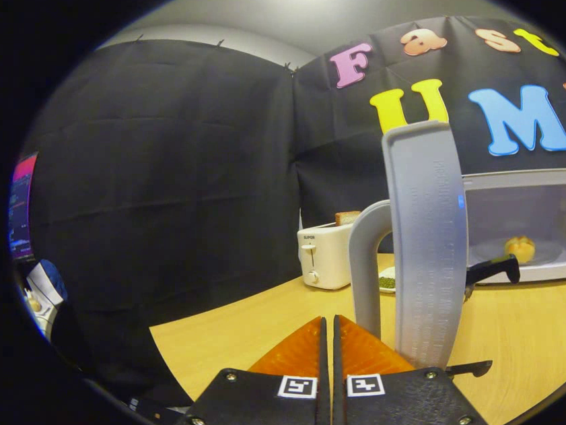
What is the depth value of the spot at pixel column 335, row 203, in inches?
About 35.8 in.
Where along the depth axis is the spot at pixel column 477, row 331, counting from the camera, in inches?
About 6.4 in.
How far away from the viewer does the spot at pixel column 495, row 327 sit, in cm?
About 15.0 cm.
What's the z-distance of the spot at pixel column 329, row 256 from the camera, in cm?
About 46.8 cm.
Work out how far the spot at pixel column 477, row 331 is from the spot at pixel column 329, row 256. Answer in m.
About 0.347 m.
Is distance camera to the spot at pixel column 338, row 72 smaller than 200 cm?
Yes.
